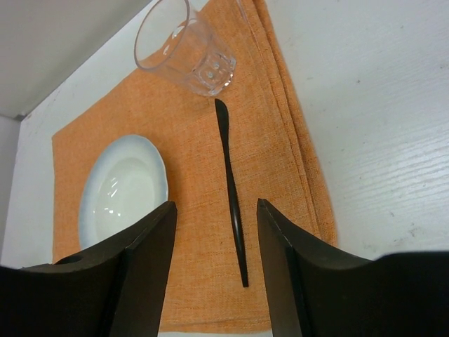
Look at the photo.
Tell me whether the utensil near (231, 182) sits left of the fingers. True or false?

false

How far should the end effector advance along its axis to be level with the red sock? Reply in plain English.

This photo doesn't show any red sock.

